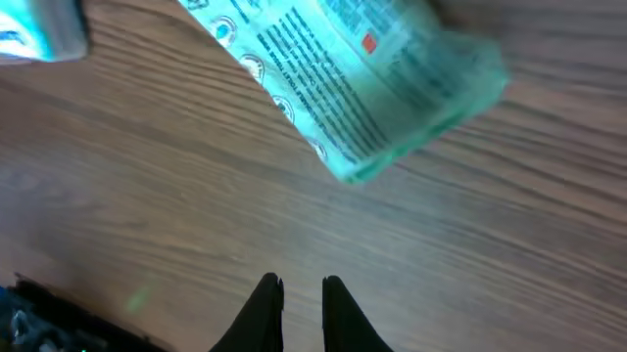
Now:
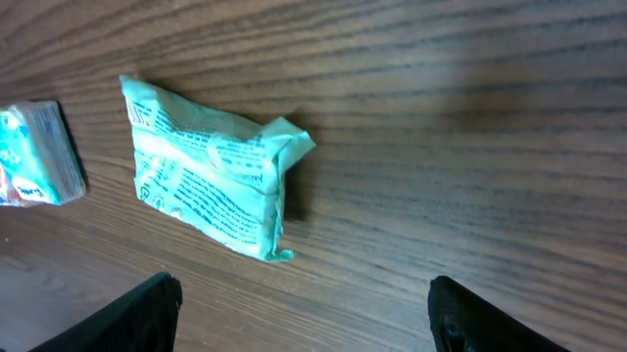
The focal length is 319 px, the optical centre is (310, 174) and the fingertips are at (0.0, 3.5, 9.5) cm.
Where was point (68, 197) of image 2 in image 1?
[63, 52]
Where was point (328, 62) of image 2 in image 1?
out of view
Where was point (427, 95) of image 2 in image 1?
out of view
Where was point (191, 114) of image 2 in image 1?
out of view
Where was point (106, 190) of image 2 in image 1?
[120, 51]
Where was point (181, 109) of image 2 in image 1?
out of view
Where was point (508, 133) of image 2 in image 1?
out of view
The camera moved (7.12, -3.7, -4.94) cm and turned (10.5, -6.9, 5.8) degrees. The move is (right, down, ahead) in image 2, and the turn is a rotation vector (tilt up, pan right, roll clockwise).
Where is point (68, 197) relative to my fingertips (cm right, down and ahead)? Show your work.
Match in image 1: (63, 52)
Lens distortion: small
Without the rotation = (63, 52) rotated by (-10.5, 6.9, -5.8) degrees = (121, 142)
Shift in y = 142 - 197 = -55 px
Pixels from centre = 142 - 174 = -32 px
Depth = (focal length * move down - pixels from centre * move ahead) / shift = (319 * (-3.7) - (-32) * (-4.94)) / (-55) = (-1180.3 - 158.08) / (-55) = -1338.38 / (-55) = 24.3 cm
Right of the camera ≈ -18.7 cm
Down from the camera ≈ 1.7 cm
From the fingertips = (right, down, depth) - fingertips = (-18.7, 1.7, 24.3) - (0.0, 3.5, 9.5) = (-18.7, -1.8, 14.8) cm
Between the fingers? no
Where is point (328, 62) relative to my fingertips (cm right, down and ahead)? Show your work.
Match in image 1: out of view, so can't triangulate
Estimated depth ≈ 13.9 cm
Right of the camera = (x - centre x) * depth / focal length = (328 - 310) * 13.9 / 319 = 0.8 cm
Down from the camera = (y - centre y) * depth / focal length = (62 - 174) * 13.9 / 319 = -4.9 cm
From the fingertips = (right, down, depth) - fingertips = (0.8, -4.9, 13.9) - (0.0, 3.5, 9.5) = (0.8, -8.4, 4.4) cm
Between the fingers? no
